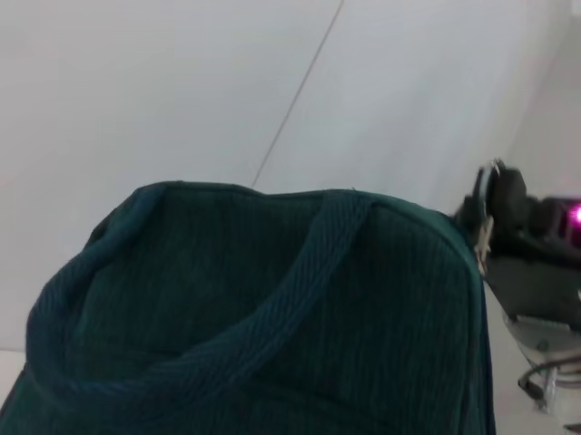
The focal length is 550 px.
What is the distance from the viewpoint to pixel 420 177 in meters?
1.081

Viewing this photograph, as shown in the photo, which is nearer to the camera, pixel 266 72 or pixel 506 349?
pixel 266 72

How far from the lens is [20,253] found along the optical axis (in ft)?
1.500

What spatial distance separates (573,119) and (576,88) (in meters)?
0.090

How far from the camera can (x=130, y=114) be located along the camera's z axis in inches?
19.30

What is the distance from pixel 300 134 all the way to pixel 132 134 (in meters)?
0.258

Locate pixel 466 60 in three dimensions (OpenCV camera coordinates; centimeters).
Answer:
(34.3, -30.3, 105.5)

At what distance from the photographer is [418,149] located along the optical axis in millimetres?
1025

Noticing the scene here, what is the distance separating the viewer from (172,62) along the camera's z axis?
1.660ft

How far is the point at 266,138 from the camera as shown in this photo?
65.2 centimetres

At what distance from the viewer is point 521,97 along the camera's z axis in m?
1.446

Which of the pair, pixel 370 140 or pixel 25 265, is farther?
pixel 370 140

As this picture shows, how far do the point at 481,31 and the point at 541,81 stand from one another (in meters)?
0.588

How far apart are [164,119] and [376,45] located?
1.245 ft

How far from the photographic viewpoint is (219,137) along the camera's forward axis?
23.15 inches

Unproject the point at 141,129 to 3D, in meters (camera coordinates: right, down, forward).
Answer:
(-0.131, -0.083, 0.505)
